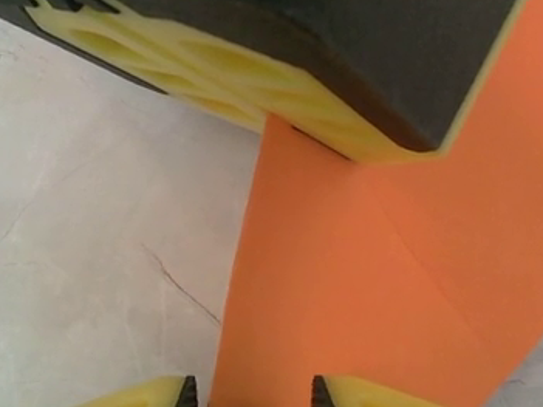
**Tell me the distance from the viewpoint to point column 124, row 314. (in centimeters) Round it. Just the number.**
12

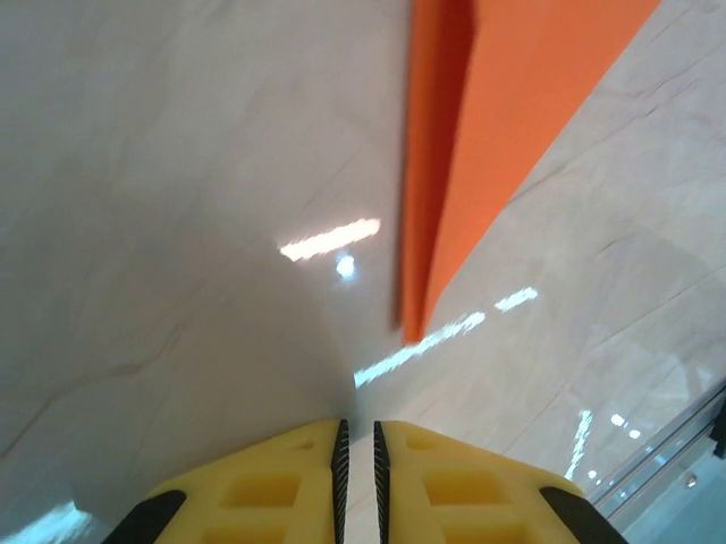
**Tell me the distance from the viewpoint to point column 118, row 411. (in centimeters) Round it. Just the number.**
6

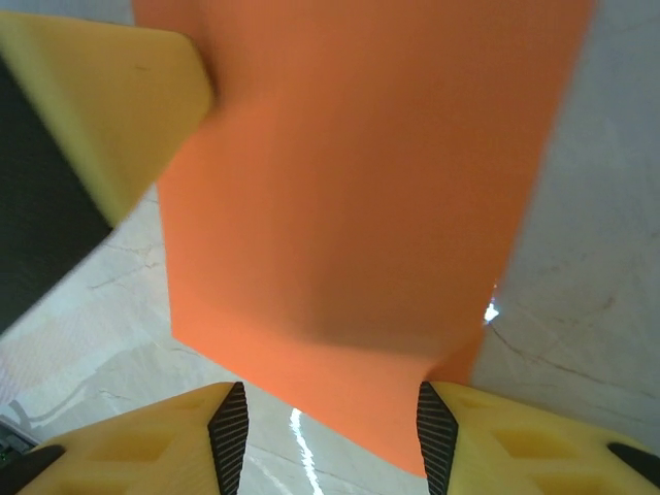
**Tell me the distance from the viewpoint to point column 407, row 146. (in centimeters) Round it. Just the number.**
7

